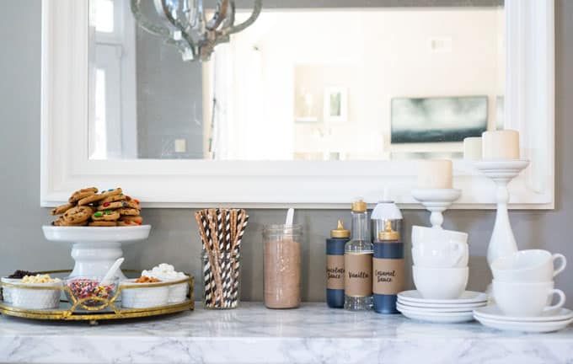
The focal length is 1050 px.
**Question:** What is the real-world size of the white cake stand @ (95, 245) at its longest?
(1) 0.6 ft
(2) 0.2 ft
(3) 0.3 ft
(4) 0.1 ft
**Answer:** 1

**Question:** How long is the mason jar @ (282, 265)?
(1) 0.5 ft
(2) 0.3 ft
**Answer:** 1

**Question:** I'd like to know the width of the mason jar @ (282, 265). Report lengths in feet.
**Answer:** 0.2 ft

